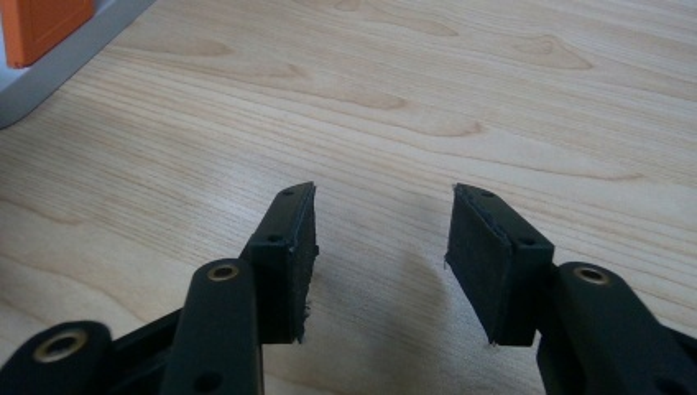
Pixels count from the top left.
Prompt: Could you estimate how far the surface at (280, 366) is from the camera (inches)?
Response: 4.0 inches

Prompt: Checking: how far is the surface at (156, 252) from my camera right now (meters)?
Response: 0.115 meters

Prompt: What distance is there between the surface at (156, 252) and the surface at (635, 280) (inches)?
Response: 6.3 inches

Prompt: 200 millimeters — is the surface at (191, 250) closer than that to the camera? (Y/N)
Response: Y

